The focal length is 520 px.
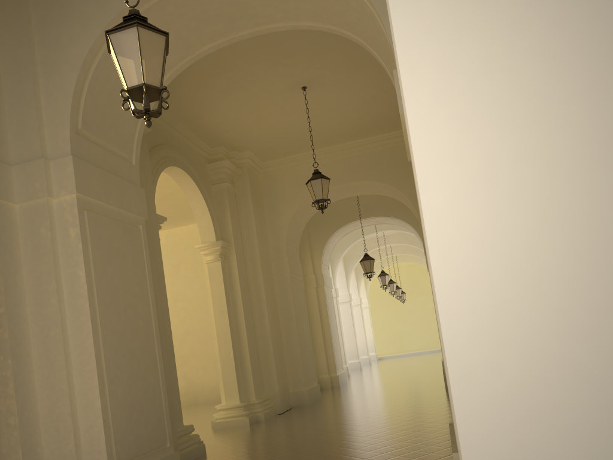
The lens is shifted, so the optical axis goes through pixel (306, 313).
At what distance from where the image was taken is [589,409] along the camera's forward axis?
0.40 m

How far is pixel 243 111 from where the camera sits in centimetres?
1094

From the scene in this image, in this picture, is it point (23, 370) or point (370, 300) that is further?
point (370, 300)

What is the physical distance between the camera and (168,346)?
28.7 feet

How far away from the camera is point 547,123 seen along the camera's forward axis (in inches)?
16.4

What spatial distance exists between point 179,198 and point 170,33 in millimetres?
10314

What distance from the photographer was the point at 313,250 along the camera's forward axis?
60.7 feet

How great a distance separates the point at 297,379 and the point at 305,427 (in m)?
3.76

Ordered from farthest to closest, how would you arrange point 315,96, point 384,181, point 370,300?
point 370,300 > point 384,181 > point 315,96

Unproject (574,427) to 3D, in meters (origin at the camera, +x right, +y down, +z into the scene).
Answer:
(0.21, 0.09, 0.41)

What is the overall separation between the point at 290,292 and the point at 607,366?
1362cm

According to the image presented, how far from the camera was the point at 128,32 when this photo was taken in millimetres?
3671

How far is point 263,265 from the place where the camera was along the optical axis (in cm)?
1339

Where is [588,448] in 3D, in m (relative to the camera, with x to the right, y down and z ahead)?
(0.22, 0.10, 0.40)

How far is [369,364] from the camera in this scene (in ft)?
101

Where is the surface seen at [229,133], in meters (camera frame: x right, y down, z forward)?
(-1.76, -4.10, 11.96)

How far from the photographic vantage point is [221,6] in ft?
20.2

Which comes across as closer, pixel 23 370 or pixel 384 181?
pixel 23 370

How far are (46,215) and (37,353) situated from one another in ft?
4.95

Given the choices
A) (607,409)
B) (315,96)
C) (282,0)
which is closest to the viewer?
(607,409)

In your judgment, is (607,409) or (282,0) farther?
(282,0)

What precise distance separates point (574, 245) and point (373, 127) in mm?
13263

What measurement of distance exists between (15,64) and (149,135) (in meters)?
4.14
